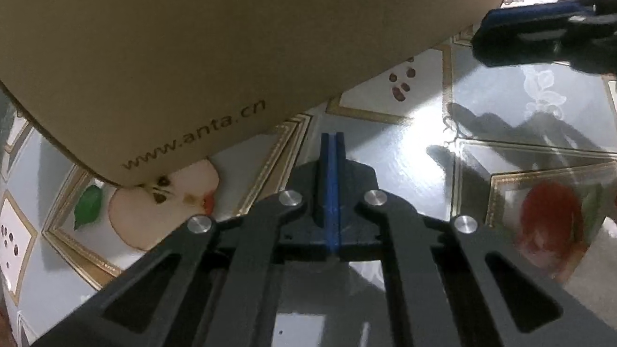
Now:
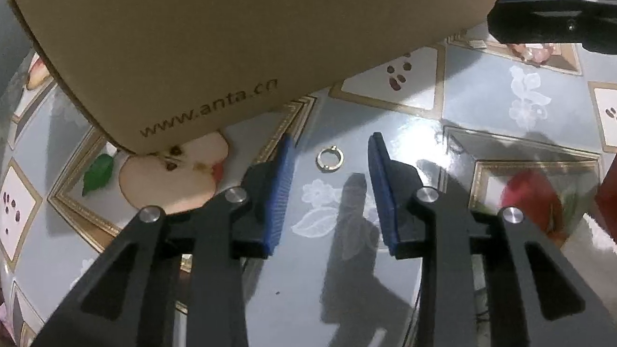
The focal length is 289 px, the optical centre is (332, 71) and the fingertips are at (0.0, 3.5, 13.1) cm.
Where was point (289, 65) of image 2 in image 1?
[276, 83]
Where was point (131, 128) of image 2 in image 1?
[112, 161]
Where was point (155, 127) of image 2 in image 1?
[138, 160]
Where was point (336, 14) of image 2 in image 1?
[325, 22]
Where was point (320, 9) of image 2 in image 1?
[304, 19]
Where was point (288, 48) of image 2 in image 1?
[272, 65]
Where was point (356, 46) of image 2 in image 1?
[351, 56]
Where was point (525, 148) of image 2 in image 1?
[542, 156]
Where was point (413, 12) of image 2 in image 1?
[414, 12]
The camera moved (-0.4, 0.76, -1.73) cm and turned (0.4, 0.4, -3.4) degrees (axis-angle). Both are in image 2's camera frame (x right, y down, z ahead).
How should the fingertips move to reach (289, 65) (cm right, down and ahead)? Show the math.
Match in image 1: (276, 83)
Lens distortion: small
Corrected for the turn = (276, 83) rotated by (-0.4, -0.4, 3.4) degrees = (273, 82)
Shift in y = 82 - 65 = 17 px
Pixels from centre = 82 - 71 = 11 px
Depth = (focal length * move down - pixels from centre * move ahead) / shift = (289 * 0.76 - 11 * (-1.73)) / 17 = (219.64 - (-19.03)) / 17 = 238.67 / 17 = 14.0 cm
Right of the camera = (x - centre x) * depth / focal length = (289 - 332) * 14.0 / 289 = -2.1 cm
Down from the camera = (y - centre y) * depth / focal length = (65 - 71) * 14.0 / 289 = -0.3 cm
From the fingertips = (right, down, depth) - fingertips = (-2.1, -0.3, 14.0) - (0.0, 3.5, 13.1) = (-2.1, -3.8, 0.9) cm
Is that point where the fingertips would close? no
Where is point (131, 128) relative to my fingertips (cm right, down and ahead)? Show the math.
Match in image 1: (112, 161)
Lens distortion: too large to triangulate
Depth by eye: about 11.3 cm
Right of the camera: about -9.7 cm
Down from the camera: about 2.8 cm
From the fingertips = (right, down, depth) - fingertips = (-9.7, 2.8, 11.3) - (0.0, 3.5, 13.1) = (-9.7, -0.7, -1.8) cm
Is that point where the fingertips would close? no
